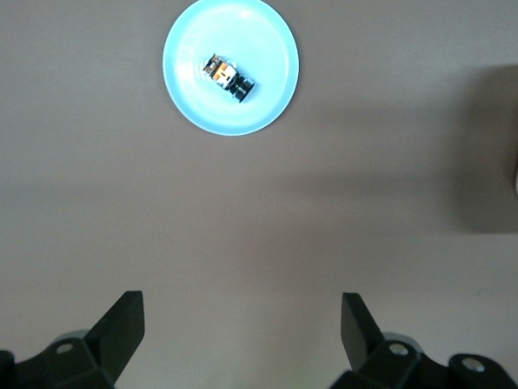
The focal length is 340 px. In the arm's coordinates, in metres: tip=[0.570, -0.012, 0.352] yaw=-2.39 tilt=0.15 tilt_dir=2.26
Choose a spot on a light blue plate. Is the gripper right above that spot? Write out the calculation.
Light blue plate: at (235, 25)
Spot straight below the gripper: (258, 169)
Error right in the image ≈ -0.028 m
Error up in the image ≈ 0.200 m
Image right, in the arm's axes = (cos(yaw), sin(yaw)) = (cos(-2.39), sin(-2.39)) = (-0.731, -0.683)
Image up, in the arm's axes = (-sin(yaw), cos(yaw)) = (0.683, -0.731)
Move = error right × image right + error up × image up = -0.028 × (-0.731, -0.683) + 0.200 × (0.683, -0.731) = (0.157, -0.127) m
Target = tip + move = (0.570, -0.012) + (0.157, -0.127) = (0.727, -0.139) m
Distance to move = √(0.157² + (-0.127)²) = 0.202 m
Lined up (within 0.02 m)? 0.202 ≥ 0.02, so no
